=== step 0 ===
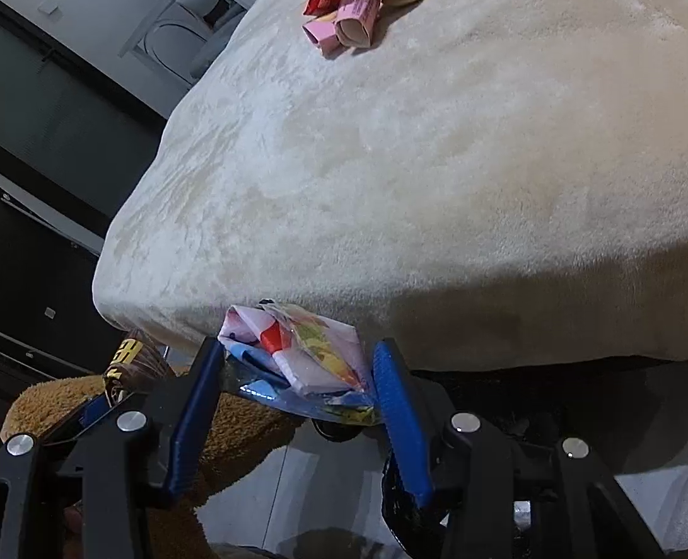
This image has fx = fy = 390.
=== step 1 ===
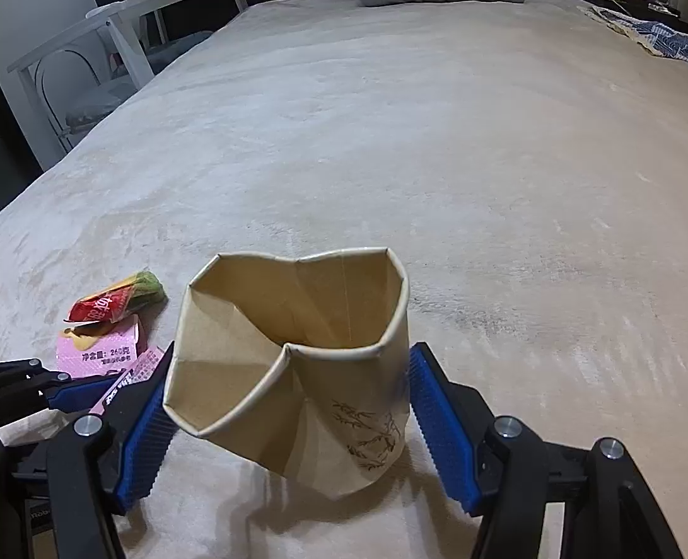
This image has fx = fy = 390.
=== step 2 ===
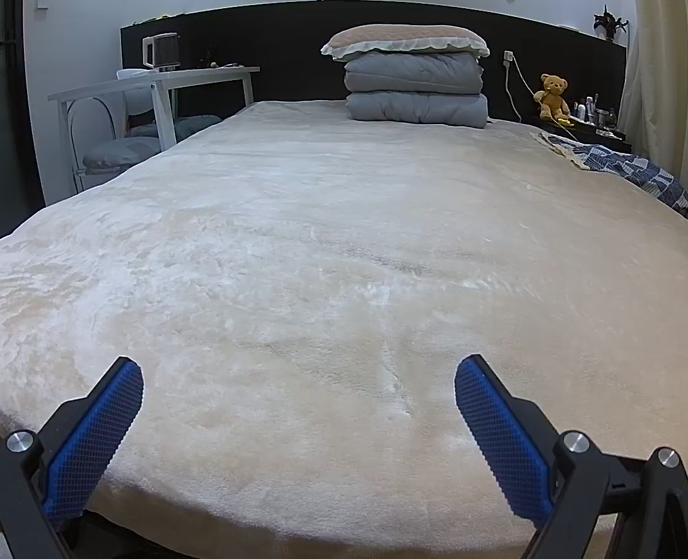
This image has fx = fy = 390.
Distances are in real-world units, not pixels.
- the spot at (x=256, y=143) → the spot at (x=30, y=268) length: 75 centimeters.
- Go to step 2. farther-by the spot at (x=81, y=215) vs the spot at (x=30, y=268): 13 centimeters.
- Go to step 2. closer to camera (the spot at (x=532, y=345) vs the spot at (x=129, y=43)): The spot at (x=532, y=345).
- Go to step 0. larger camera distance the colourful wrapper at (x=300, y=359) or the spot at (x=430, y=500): The colourful wrapper at (x=300, y=359).
